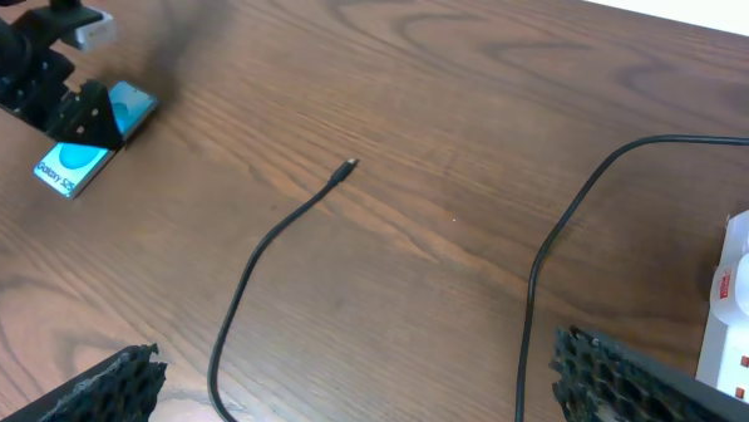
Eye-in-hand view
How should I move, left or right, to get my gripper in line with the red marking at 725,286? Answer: right
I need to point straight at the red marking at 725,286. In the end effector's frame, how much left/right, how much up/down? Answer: 25.9 cm to the right, 8.2 cm down
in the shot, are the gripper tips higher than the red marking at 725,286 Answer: no
